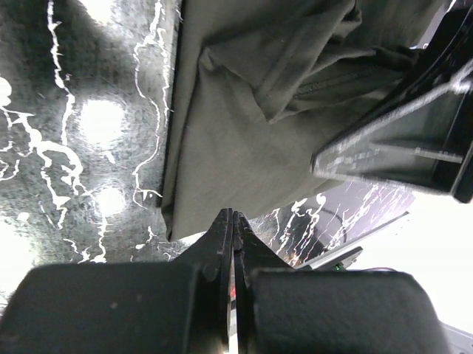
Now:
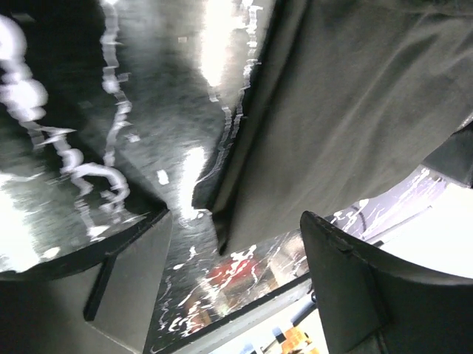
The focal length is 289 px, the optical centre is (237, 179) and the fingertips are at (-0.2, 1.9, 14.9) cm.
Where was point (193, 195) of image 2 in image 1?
[139, 176]
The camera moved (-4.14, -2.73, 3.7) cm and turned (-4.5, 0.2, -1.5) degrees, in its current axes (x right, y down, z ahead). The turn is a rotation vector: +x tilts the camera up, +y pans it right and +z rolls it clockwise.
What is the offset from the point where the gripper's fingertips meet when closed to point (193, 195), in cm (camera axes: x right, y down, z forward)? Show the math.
Same point in image 1: (139, 176)
Lens distortion: small
With the camera's turn undone = (139, 176) rotated by (4.5, -0.2, 1.5) degrees = (138, 151)
Parallax in x = 138 − 193 = -55 px
Pixels from centre = 138 − 237 = -99 px
Depth = (focal length × move right − pixels from centre × move ahead) / parallax = (289 × (-4.14) − (-99) × 3.7) / (-55) = (-1196.46 − (-366.3)) / (-55) = -830.16 / (-55) = 15.1 cm
Right of the camera = (x − centre x) × depth / focal length = (193 − 237) × 15.1 / 289 = -2.3 cm
Down from the camera = (y − centre y) × depth / focal length = (195 − 179) × 15.1 / 289 = 0.8 cm
Offset = (right, down, depth) − fingertips = (-2.3, 0.8, 15.1) − (-0.2, 1.9, 14.9) = (-2.1, -1.1, 0.2) cm
Between the fingers? maybe
